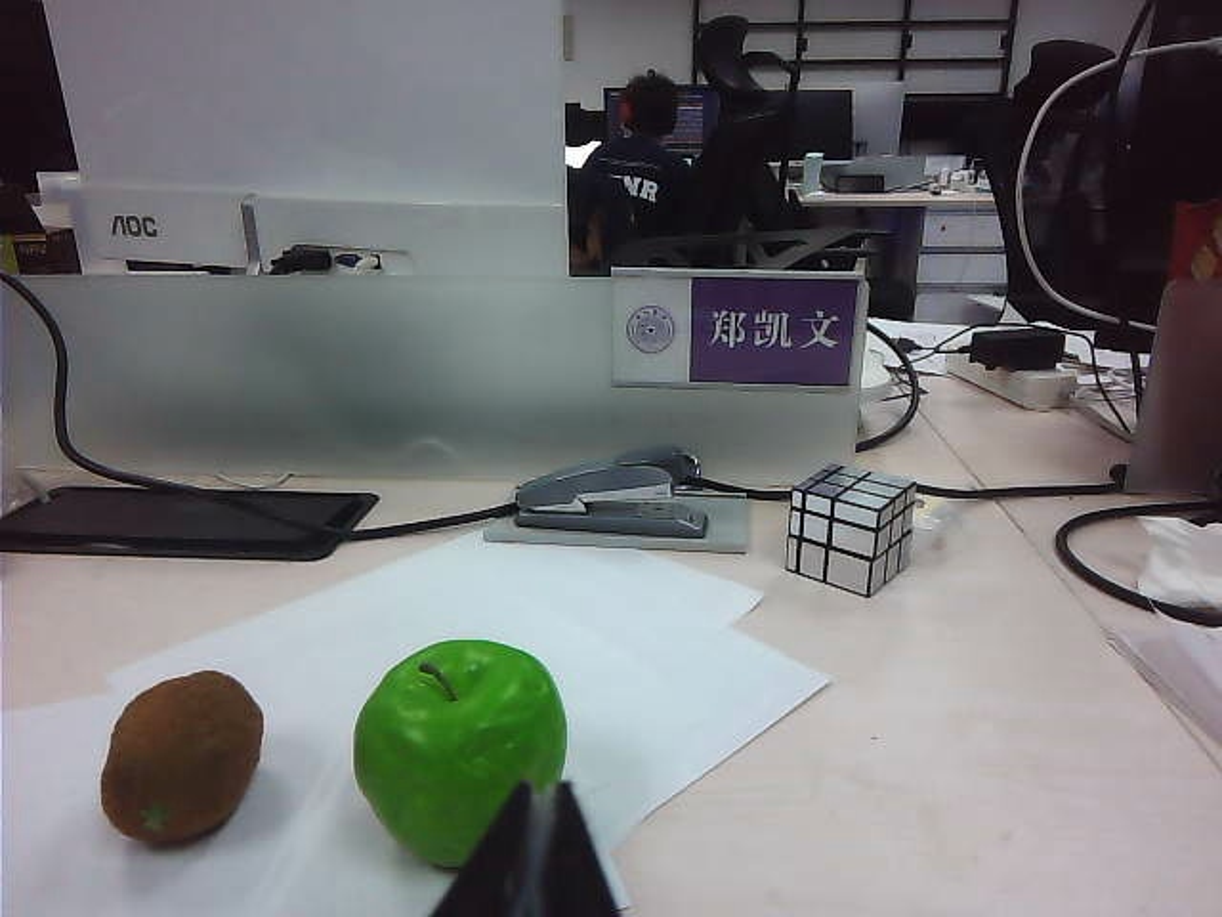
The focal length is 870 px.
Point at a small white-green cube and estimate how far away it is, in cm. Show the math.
Position in the image: (850, 530)
Endpoints: (790, 514), (912, 544)
Size in pixels = sqrt((912 - 790)^2 + (544 - 514)^2) = 126 px
Physical size ≈ 8.0 cm
Distance = focal length * physical size / size in pixels = 870 * 8.0 / 126 = 55.2 cm
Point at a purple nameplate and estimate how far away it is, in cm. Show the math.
Position in the image: (743, 331)
Endpoints: (611, 327), (865, 330)
Size in pixels = sqrt((865 - 611)^2 + (330 - 327)^2) = 254 px
Physical size ≈ 18.7 cm
Distance = focal length * physical size / size in pixels = 870 * 18.7 / 254 = 64.1 cm
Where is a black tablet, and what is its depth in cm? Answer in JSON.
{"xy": [182, 522], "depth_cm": 62.1}
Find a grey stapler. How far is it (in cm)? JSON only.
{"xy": [611, 501], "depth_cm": 60.5}
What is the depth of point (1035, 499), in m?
0.66
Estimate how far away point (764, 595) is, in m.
0.52
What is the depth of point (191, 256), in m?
0.88
